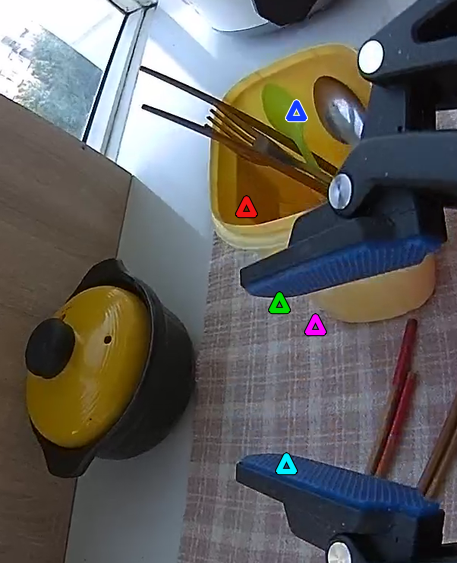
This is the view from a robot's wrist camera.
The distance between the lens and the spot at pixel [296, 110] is 316 millimeters.
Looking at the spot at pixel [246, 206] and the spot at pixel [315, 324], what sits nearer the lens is the spot at pixel [246, 206].
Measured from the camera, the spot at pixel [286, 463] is 109 millimeters away.
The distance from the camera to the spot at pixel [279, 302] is 389 millimeters.
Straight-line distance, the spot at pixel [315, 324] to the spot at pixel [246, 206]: 113 millimeters.
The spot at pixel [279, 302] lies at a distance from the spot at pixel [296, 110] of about 156 millimeters.
